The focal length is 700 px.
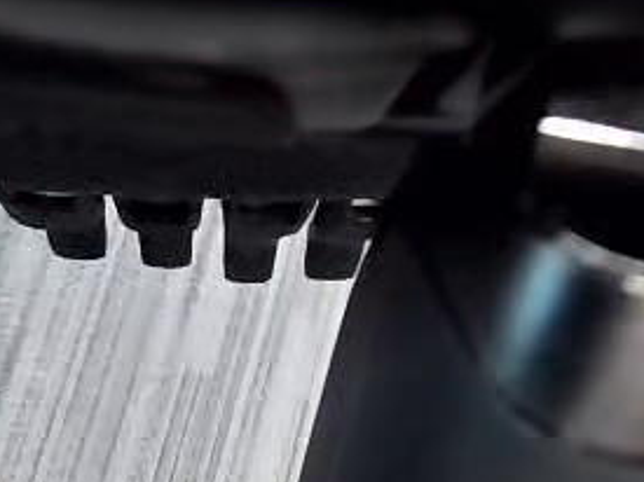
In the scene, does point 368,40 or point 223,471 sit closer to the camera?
point 368,40

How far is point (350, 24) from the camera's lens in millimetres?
48

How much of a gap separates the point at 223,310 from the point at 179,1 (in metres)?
0.58

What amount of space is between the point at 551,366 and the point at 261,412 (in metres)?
0.59

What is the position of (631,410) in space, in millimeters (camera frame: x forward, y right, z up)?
(43, 18, -10)

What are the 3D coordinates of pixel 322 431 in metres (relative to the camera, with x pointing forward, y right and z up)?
(0.060, 0.000, -0.017)

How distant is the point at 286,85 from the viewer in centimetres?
4.9

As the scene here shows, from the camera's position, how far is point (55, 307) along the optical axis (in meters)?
0.53

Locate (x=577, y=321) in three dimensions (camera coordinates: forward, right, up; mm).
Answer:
(43, 15, -5)

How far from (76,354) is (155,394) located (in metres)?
0.07

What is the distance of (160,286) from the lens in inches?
23.06

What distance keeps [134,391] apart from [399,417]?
53.7cm

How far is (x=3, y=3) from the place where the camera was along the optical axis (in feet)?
0.15

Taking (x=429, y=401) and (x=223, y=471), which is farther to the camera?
(x=223, y=471)

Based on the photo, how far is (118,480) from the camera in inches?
20.70

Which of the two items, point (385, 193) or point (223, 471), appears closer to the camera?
point (385, 193)

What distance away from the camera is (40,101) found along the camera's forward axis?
0.160 feet

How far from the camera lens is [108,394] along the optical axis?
539 millimetres

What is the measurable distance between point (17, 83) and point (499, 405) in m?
0.04

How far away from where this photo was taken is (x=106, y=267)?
56.3 cm
